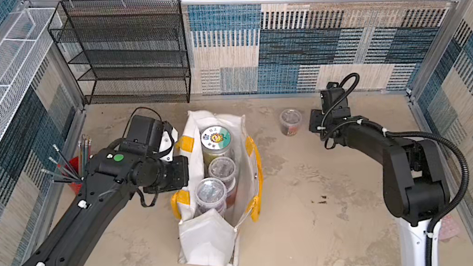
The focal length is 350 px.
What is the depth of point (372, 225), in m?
0.930
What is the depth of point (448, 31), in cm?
105.2
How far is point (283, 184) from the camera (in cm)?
101.5
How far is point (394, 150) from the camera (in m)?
0.619
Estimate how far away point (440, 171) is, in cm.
61.6
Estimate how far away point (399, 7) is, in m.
1.020
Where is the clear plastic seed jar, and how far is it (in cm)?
(291, 119), 111.1 cm
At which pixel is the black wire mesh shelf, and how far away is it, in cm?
(117, 50), 112.2 cm
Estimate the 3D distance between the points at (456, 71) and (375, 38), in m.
0.253
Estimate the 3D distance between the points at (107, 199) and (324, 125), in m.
0.553
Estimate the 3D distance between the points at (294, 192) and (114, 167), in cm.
58.8
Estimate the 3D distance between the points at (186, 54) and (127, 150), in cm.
55.3
